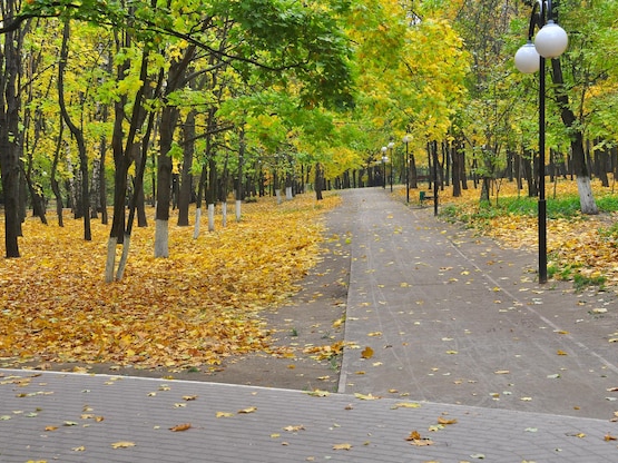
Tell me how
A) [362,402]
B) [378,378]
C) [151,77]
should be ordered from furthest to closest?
[151,77]
[378,378]
[362,402]

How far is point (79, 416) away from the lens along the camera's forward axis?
547cm

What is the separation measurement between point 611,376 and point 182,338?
5.42 m

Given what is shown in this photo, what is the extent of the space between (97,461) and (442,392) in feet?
10.6

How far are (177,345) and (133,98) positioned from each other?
530 inches

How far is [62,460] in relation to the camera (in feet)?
14.6

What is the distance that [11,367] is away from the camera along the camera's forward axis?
7.86 meters

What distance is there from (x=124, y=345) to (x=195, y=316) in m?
2.08

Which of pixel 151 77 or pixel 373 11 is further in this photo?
pixel 151 77

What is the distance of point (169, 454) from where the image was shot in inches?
178

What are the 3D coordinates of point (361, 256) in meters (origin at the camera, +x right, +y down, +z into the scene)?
(1.32, 0.63, 17.12)

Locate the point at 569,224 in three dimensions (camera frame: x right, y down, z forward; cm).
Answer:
(703, -20, 1820)

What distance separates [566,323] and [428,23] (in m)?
6.60

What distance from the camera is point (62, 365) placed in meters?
7.98

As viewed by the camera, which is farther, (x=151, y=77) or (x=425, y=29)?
(x=151, y=77)

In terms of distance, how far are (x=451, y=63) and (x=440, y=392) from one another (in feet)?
30.4

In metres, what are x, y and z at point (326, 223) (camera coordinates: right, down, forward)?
(0.75, -0.35, 28.44)

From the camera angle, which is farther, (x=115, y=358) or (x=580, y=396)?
(x=115, y=358)

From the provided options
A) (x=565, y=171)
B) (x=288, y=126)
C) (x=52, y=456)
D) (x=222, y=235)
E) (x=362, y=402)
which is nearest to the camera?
(x=52, y=456)

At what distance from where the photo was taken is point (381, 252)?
694 inches

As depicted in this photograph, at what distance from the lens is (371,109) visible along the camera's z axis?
1465 cm

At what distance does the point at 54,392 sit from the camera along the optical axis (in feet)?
20.7

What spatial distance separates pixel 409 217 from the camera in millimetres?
28498
